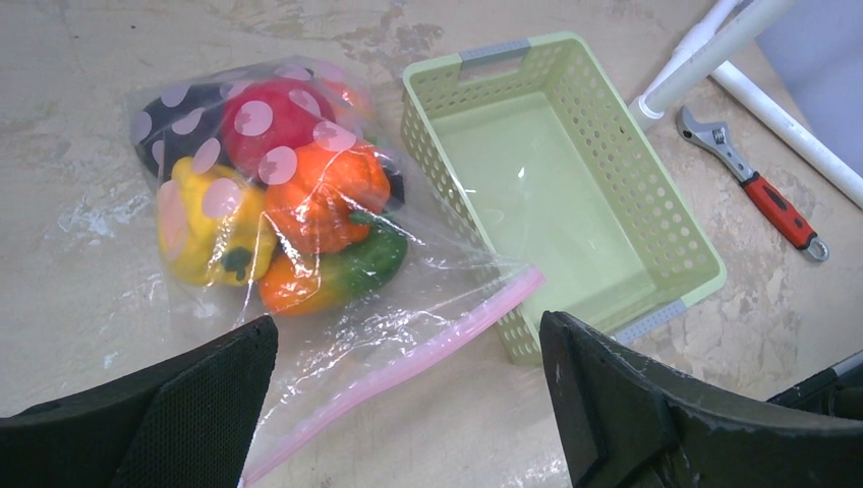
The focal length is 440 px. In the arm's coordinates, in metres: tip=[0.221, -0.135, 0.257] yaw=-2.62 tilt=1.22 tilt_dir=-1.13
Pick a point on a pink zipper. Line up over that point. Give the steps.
Pink zipper: at (429, 353)
Going straight down, the gripper lands at: (377, 361)
Offset right in the picture: about 0.031 m
Offset up in the picture: about 0.006 m
Picture right, in the arm's axes = (cos(yaw), sin(yaw)) = (cos(-2.62), sin(-2.62)) = (-0.867, -0.498)
Picture up, in the arm's axes = (-sin(yaw), cos(yaw)) = (0.498, -0.867)
Move = offset right * picture right + offset up * picture up = 0.031 * (-0.867, -0.498) + 0.006 * (0.498, -0.867) = (-0.024, -0.021) m
Target = tip + move = (0.221, -0.135) + (-0.024, -0.021) = (0.197, -0.156) m
Distance to move = sqrt((-0.024)^2 + (-0.021)^2) = 0.032 m
Already lined up (within 0.02 m)? 0.032 >= 0.02, so no
